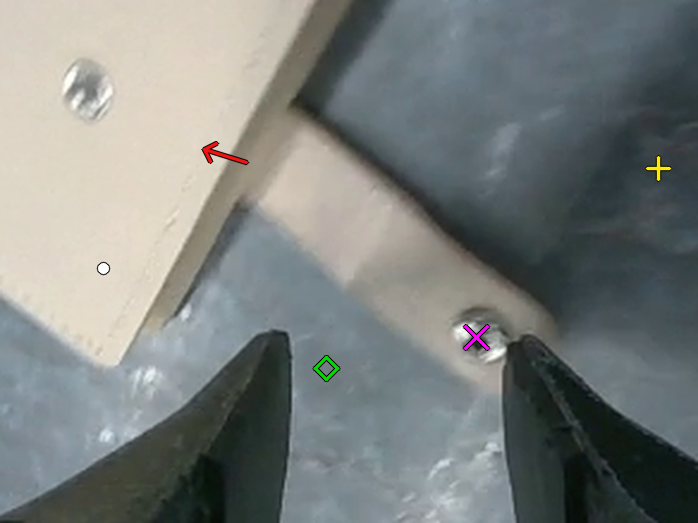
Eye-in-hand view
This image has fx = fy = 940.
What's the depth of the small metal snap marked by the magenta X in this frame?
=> 15.8 cm
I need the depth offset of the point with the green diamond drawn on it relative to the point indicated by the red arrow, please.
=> 3.5 cm
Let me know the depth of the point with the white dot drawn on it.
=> 16.6 cm
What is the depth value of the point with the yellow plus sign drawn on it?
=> 13.4 cm
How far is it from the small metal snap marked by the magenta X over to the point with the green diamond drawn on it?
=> 3.4 cm
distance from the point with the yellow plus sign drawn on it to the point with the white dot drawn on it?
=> 9.5 cm
